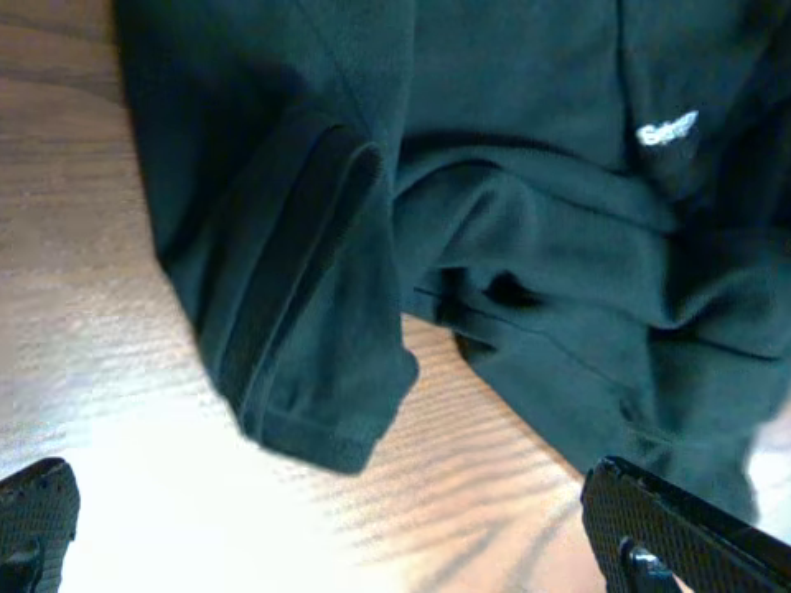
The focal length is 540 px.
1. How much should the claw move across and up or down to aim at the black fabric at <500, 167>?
64 mm to the right, then 26 mm up
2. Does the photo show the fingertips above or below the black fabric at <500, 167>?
Below
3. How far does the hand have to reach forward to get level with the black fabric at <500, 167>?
About 135 mm
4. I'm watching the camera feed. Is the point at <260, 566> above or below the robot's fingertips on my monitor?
Below
